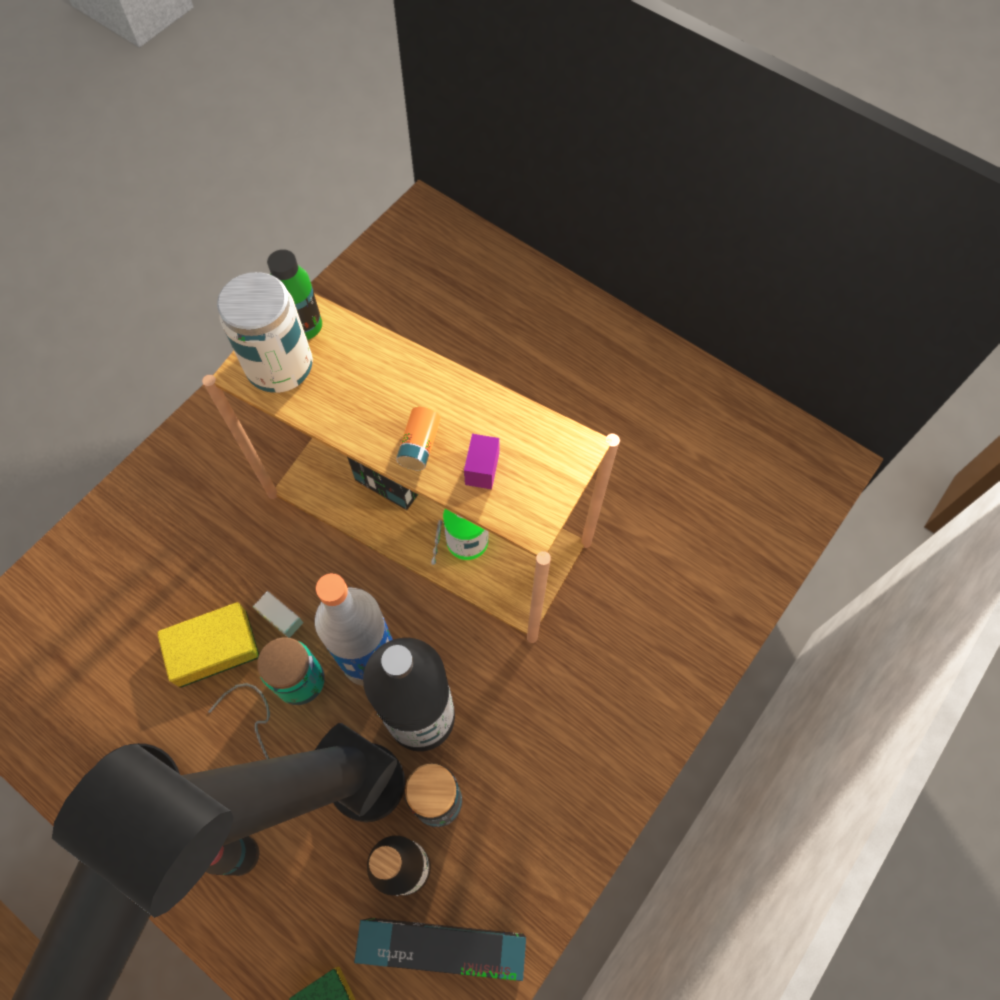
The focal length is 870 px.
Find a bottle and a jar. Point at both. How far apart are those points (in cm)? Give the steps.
Bottle: pixel (410, 693), depth ≈ 88.8 cm
Jar: pixel (265, 331), depth ≈ 87.8 cm
Gap across the image ≈ 39.5 cm
Depth gap = 88.8 − 87.8 = 1.0 cm
Distance = √(gap across the image² + depth gap²) = √(39.5² + 1.0²) = 39.5 cm
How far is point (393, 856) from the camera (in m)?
0.858
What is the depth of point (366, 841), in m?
1.079
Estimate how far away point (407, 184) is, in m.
2.450
